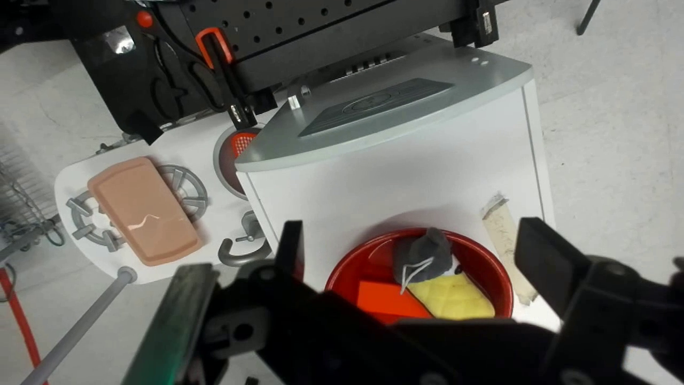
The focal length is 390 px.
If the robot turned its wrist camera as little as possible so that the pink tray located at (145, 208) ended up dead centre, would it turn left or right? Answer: Left
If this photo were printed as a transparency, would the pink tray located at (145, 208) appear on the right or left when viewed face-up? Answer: Left
